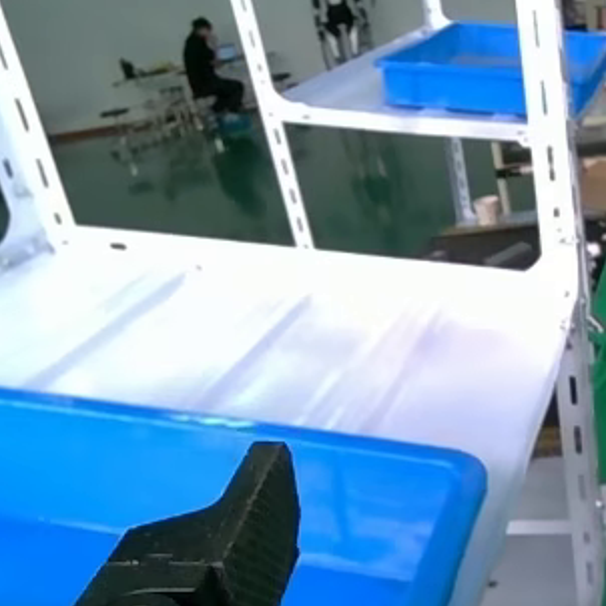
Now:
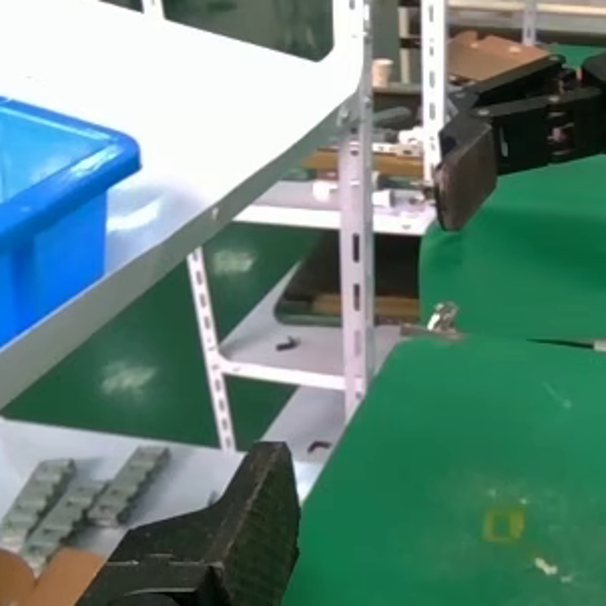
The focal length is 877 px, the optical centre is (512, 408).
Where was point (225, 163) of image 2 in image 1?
[501, 423]
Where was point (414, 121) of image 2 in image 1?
[535, 255]
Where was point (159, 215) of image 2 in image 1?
hidden
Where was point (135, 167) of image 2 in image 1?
[485, 490]
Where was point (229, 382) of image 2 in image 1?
hidden
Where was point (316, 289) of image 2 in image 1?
hidden
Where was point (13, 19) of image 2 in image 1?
[233, 287]
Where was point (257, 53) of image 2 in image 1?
[465, 274]
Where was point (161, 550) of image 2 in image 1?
on the gripper
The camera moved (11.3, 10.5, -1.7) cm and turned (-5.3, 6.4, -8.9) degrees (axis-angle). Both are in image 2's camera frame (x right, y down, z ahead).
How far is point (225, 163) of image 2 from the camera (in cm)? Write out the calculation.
Match in image 1: (501, 423)
Lens distortion: small
Corrected for the turn = (501, 423) rotated by (5.3, -6.4, 8.9) degrees = (407, 332)
Parallax in x = 407 - 225 = 182 px
Pixels from centre = 407 - 512 = -105 px
Depth = (focal length · move right - pixels from centre · move ahead) / parallax = (877 · 11.3 - (-105) · (-1.7)) / 182 = (9910.1 - 178.5) / 182 = 9731.6 / 182 = 53.5 cm
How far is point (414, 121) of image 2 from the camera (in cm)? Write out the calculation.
Match in image 1: (535, 255)
Lens distortion: small
Corrected for the turn = (535, 255) rotated by (5.3, -6.4, 8.9) degrees = (467, 168)
Parallax in x = 467 - 414 = 53 px
Pixels from centre = 467 - 512 = -45 px
Depth = (focal length · move right - pixels from centre · move ahead) / parallax = (877 · 11.3 - (-45) · (-1.7)) / 53 = (9910.1 - 76.5) / 53 = 9833.6 / 53 = 185.5 cm
